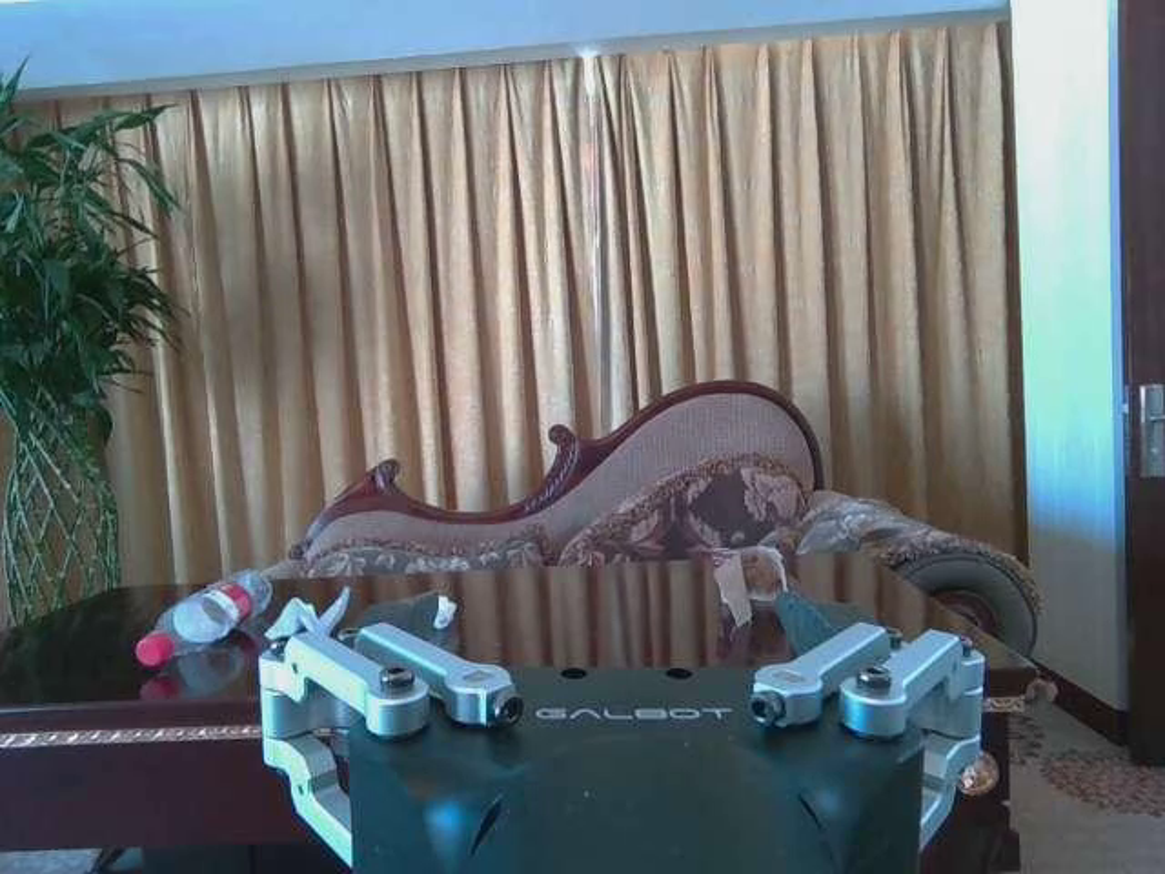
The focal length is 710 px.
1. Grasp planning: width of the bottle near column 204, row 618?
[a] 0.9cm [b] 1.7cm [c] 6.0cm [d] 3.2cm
c
